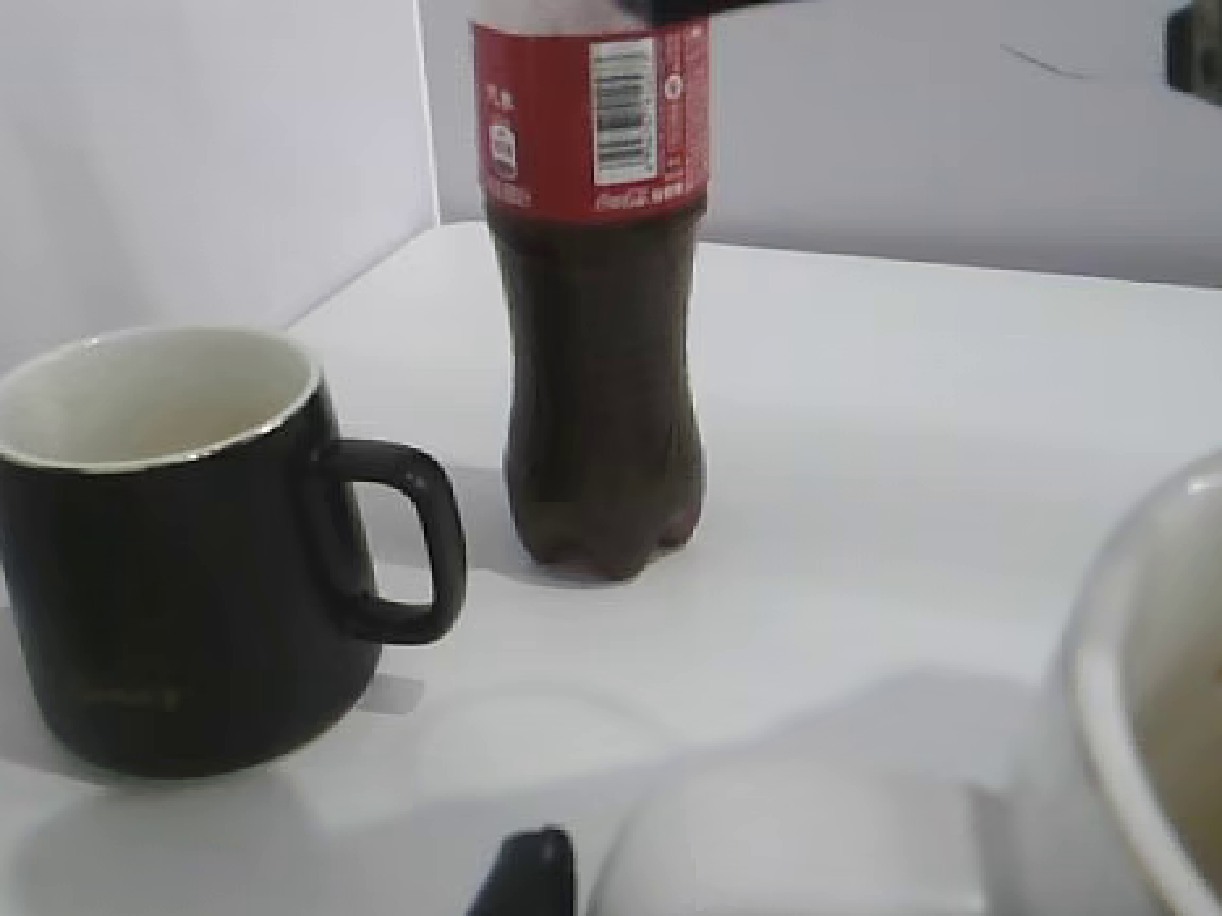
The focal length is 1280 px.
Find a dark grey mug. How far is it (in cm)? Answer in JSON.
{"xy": [176, 550], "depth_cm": 29.2}
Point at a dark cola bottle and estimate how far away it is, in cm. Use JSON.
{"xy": [595, 291], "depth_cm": 34.5}
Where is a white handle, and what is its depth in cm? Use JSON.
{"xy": [791, 849], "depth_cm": 8.9}
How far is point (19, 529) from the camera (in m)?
0.296
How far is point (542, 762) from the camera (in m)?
0.326
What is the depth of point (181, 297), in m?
0.500
